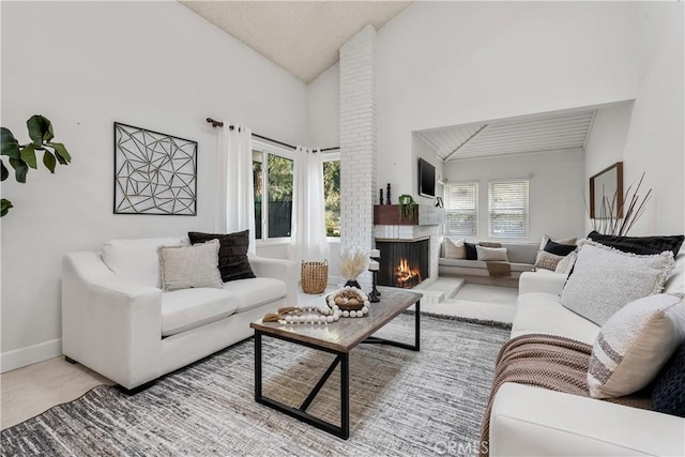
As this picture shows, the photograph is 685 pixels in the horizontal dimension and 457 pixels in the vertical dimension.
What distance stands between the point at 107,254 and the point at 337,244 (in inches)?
121

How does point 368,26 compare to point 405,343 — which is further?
point 368,26

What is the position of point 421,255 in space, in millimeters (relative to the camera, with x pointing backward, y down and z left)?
(-4543, 383, -1127)

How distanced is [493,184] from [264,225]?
14.9ft

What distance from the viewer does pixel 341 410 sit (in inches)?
57.1

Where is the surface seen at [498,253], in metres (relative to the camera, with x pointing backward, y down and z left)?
(-5.11, 0.40, -2.51)

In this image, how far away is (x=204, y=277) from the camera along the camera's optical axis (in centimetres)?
250

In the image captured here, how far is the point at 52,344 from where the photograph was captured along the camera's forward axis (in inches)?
91.9

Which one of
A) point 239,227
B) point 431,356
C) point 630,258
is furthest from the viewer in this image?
point 239,227

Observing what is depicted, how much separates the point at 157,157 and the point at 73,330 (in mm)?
1598

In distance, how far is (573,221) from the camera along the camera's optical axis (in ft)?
18.3

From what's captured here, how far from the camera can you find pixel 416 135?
14.3 ft

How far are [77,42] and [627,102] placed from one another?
485 cm

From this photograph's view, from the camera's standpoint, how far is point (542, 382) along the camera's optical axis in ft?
3.46

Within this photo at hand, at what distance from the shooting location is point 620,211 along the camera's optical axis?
310 centimetres

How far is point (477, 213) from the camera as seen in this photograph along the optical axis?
20.9 ft

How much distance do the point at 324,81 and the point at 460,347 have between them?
422 centimetres

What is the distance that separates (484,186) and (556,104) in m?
3.03

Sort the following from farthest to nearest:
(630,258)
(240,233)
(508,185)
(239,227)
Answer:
(508,185)
(239,227)
(240,233)
(630,258)

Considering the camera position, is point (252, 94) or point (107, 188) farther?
point (252, 94)

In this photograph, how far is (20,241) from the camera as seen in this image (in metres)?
2.18

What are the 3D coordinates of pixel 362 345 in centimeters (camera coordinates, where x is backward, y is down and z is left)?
(-250, 92, -16)

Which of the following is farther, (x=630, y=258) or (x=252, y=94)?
(x=252, y=94)
